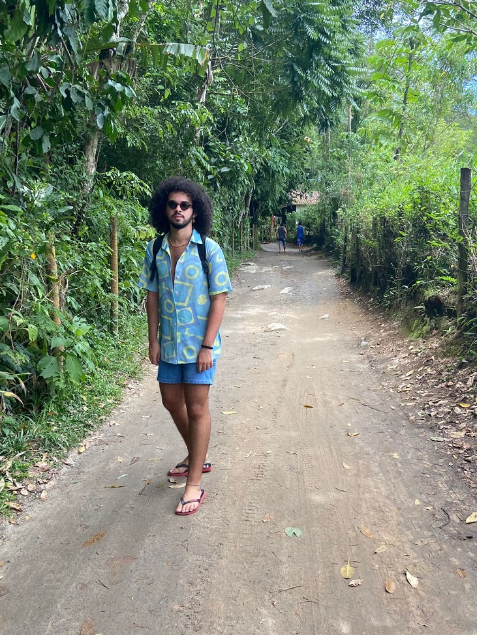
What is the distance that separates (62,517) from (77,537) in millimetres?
282

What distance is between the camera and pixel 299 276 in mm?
17265

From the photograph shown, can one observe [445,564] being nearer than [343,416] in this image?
Yes

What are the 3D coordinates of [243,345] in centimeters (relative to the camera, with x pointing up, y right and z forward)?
(-44, 9, 808)

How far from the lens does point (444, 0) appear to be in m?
5.16

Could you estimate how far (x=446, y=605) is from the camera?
8.30ft

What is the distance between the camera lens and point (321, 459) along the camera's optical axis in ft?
13.5

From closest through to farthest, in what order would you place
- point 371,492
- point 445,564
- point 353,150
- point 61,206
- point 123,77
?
point 445,564
point 371,492
point 123,77
point 61,206
point 353,150

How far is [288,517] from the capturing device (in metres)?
3.30

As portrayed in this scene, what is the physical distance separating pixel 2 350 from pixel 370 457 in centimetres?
306

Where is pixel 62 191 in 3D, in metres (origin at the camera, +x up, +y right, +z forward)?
(1.46, -2.04, 5.84)

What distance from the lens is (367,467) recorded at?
13.1 ft

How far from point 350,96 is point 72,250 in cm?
776

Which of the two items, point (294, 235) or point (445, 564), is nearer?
point (445, 564)

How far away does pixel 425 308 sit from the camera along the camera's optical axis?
22.9ft

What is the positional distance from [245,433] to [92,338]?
2.35 m

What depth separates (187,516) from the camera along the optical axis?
3304mm

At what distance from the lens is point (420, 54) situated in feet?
21.6

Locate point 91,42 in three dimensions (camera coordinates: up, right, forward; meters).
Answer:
(2.67, -1.42, 4.80)

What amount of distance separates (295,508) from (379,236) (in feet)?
25.3

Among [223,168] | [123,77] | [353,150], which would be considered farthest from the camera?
[353,150]

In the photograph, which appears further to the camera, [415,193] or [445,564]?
[415,193]

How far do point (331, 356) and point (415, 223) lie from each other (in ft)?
8.62
